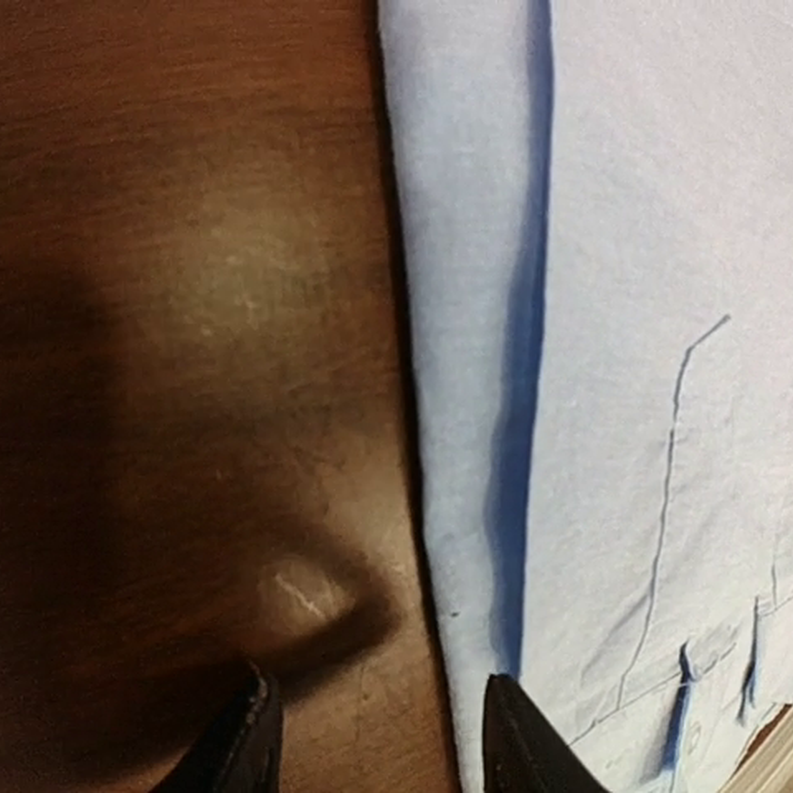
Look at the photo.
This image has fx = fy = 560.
Prompt: For a straight-on approach to the blue shirt near (660, 331), what lateral and vertical repositioning does the gripper need first? I need it in millimeters.
Response: 63 mm to the right; 56 mm up

Prompt: How far does the hand need to go straight ahead to be even with the blue shirt near (660, 331)? I need it in millimeters.
Response: 50 mm

